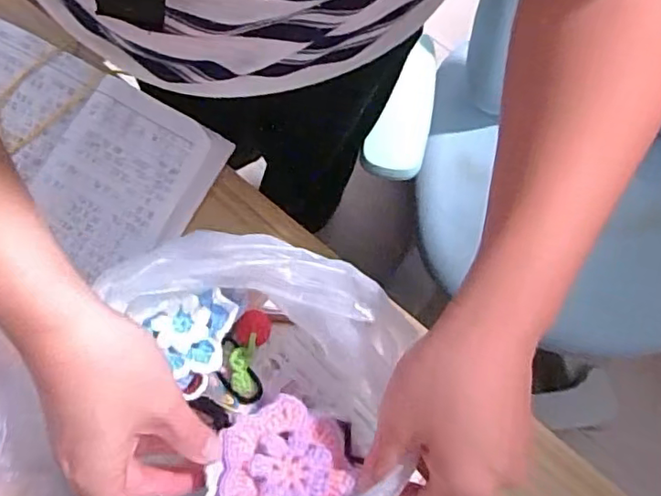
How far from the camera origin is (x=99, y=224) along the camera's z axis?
479mm

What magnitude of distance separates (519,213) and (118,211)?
334mm

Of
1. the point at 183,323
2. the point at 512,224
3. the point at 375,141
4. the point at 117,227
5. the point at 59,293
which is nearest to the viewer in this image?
the point at 59,293

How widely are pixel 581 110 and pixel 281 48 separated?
6.56 inches

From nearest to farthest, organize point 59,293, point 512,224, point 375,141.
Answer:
point 59,293 < point 512,224 < point 375,141

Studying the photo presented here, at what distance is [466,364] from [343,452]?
0.388 ft

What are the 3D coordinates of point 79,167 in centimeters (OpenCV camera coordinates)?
(-21.5, -6.9, 48.2)

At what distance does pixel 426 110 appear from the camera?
0.62 meters

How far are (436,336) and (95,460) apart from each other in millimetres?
177

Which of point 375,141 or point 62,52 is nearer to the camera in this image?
point 62,52

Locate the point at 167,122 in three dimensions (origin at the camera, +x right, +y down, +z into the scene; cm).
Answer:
(-14.6, -11.2, 50.5)

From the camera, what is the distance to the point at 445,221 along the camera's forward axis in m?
0.74

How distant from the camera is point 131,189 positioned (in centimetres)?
49.2

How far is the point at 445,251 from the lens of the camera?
72.9 cm

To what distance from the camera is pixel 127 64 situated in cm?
38.0

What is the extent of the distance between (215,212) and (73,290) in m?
0.25

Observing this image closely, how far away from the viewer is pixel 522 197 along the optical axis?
296 mm

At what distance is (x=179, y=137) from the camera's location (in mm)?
502

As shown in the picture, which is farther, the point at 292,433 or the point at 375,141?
the point at 375,141

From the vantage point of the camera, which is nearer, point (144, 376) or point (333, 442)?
point (144, 376)

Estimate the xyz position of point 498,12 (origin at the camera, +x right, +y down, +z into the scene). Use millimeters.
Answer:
(166, -236, 584)

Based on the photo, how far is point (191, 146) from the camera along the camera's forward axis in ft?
1.64

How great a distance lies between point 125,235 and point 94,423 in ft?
0.78
